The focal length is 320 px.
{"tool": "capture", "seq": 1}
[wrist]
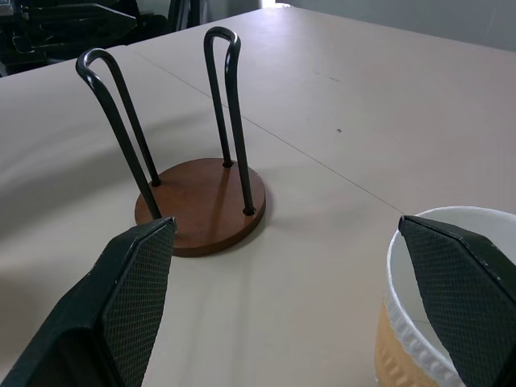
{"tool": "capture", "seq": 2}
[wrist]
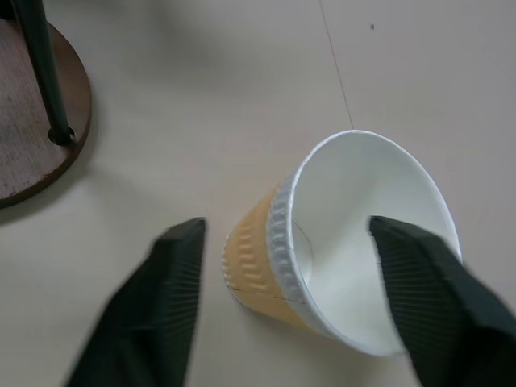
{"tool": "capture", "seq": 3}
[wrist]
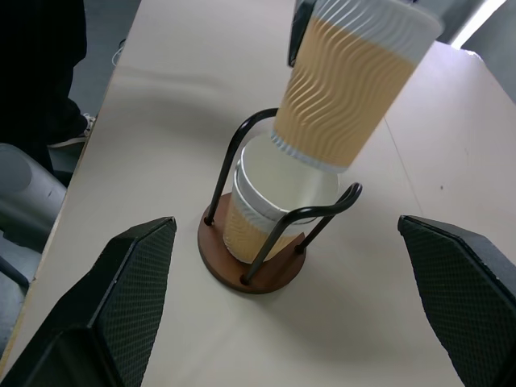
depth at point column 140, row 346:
3 inches.
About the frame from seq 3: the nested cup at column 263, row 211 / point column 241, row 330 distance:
5 inches.
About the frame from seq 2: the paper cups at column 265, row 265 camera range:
5 inches.
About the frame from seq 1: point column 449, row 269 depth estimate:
3 inches.
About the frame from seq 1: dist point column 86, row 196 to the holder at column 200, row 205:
4 inches.
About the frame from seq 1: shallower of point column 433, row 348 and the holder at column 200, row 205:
Point column 433, row 348.
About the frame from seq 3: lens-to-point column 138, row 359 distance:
3 inches.
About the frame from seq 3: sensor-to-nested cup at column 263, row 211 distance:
8 inches.
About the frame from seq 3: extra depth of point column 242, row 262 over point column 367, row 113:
5 inches.
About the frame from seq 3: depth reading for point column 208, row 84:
16 inches.
